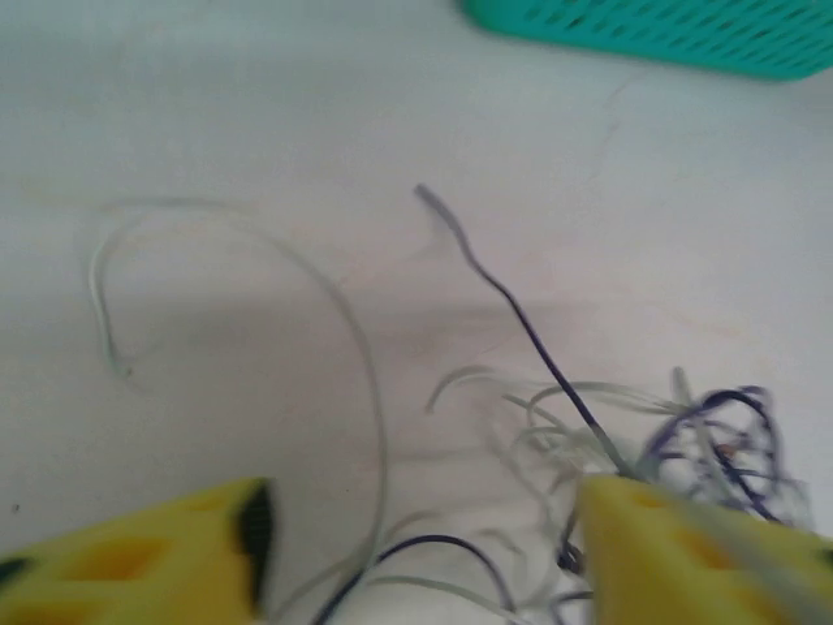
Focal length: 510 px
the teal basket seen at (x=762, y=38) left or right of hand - Right
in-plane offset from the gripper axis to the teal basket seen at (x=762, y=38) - Right by 14.6 centimeters, up by 8.4 centimeters
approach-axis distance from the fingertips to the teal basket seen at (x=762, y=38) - 18.0 centimeters
